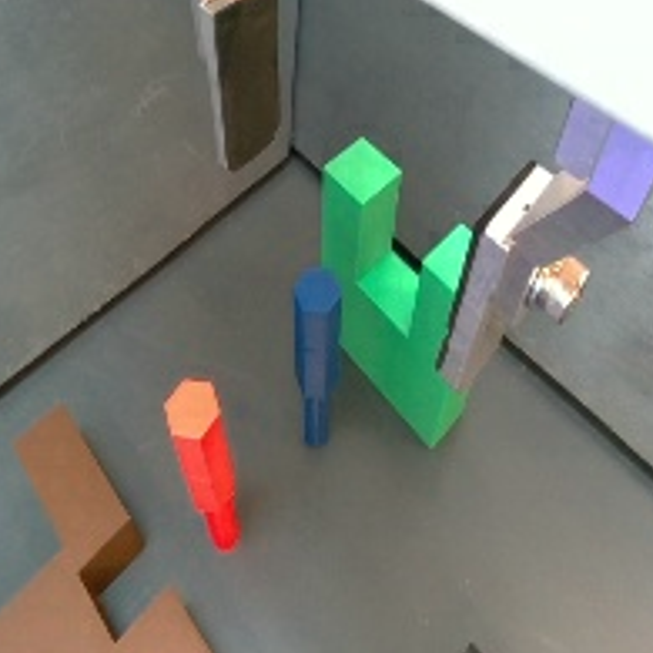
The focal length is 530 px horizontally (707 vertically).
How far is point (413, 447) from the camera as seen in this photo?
0.318 m

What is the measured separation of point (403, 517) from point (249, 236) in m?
0.196

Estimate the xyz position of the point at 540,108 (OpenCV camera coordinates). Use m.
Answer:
(0.137, -0.105, 0.341)

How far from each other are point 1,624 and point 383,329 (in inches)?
8.68

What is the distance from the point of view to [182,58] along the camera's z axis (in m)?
0.381

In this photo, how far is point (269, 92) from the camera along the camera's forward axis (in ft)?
0.447

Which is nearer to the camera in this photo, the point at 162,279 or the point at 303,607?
the point at 303,607

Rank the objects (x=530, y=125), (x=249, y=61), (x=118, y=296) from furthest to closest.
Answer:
(x=118, y=296)
(x=530, y=125)
(x=249, y=61)

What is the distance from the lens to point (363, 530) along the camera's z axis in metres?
0.292

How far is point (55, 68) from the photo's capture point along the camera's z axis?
1.092ft

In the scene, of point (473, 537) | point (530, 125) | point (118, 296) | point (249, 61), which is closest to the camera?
point (249, 61)

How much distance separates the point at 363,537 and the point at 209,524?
0.278 ft

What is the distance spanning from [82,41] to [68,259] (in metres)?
0.108

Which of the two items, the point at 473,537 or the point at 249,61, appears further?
the point at 473,537

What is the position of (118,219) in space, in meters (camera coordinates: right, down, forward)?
(-0.143, -0.055, 0.359)

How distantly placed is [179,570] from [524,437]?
0.692 feet

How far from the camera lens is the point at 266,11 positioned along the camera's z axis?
0.125 m

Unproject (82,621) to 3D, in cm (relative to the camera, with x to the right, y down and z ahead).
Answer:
(-11.3, 10.2, 23.5)

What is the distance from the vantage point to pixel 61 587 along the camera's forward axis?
0.242 meters

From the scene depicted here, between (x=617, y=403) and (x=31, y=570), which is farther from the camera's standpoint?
(x=617, y=403)

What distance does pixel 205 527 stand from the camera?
0.290 metres

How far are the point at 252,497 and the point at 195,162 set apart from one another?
19.6cm

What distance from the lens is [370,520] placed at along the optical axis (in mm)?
294
